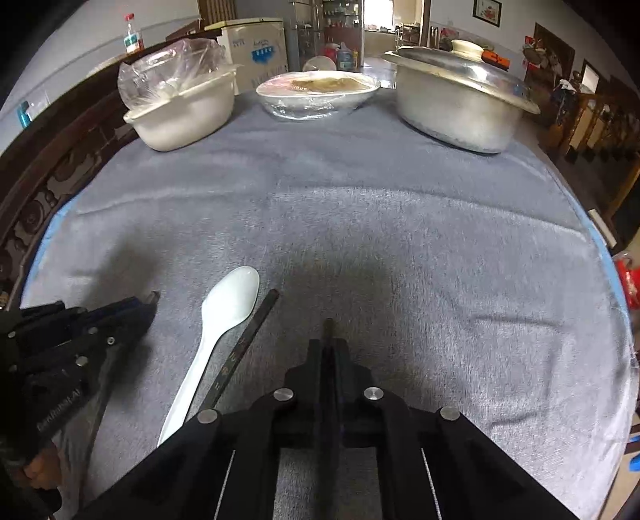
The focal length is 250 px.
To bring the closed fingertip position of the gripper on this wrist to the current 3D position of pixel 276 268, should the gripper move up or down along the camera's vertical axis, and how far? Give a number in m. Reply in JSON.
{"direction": "up", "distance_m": 0.045}

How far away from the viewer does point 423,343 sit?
0.415 ft

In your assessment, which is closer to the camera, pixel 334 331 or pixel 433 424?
pixel 433 424

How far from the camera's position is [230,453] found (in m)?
0.064

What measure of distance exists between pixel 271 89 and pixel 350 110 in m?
0.135

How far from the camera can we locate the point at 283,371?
0.399 ft

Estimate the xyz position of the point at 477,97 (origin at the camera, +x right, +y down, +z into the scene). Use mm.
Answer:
(159, -192, 162)

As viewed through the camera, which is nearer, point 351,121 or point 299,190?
point 299,190

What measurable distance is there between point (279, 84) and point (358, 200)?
1.031 ft

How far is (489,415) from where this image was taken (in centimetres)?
10.1

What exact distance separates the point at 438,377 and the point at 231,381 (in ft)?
0.368

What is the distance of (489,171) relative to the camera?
214 millimetres

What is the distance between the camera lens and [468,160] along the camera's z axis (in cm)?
22.3

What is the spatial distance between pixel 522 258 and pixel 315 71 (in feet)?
1.525

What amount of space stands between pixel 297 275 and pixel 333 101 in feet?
0.842

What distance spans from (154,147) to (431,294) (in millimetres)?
384

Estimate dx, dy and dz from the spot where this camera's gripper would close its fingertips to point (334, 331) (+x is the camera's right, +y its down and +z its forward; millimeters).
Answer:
(4, -10, 3)

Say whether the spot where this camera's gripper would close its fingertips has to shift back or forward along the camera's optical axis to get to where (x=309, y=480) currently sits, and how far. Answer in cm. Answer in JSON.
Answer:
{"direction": "back", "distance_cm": 3.7}

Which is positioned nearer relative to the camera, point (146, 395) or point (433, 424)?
point (433, 424)

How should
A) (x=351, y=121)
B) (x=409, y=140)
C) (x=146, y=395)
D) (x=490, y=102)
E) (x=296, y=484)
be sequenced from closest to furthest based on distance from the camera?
(x=296, y=484), (x=146, y=395), (x=490, y=102), (x=409, y=140), (x=351, y=121)

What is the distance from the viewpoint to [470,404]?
106 mm

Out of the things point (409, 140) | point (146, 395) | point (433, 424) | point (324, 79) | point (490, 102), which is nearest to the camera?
point (433, 424)

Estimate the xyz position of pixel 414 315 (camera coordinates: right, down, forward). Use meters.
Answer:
(0.052, 0.019, 0.135)

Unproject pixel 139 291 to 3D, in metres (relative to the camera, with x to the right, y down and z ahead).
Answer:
(-0.140, 0.007, 0.148)

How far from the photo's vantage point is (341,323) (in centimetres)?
13.4

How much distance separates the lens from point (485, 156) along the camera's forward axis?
232mm

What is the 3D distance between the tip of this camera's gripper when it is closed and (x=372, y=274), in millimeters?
54
